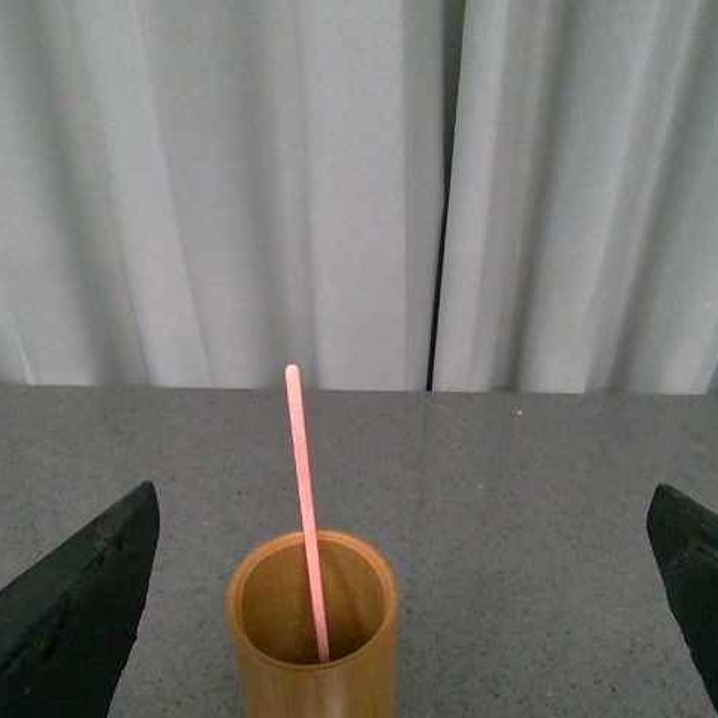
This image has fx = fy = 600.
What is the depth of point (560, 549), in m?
0.469
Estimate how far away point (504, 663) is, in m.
0.386
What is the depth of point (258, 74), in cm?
54.0
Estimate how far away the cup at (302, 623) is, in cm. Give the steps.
Real size ≈ 7.4 cm
Edge pixels: (229, 623), (395, 623)
Size in pixels = 395 - 229 = 166 px
Depth = focal length × real size / size in pixels = 600 × 7.4 / 166 = 26.7 cm
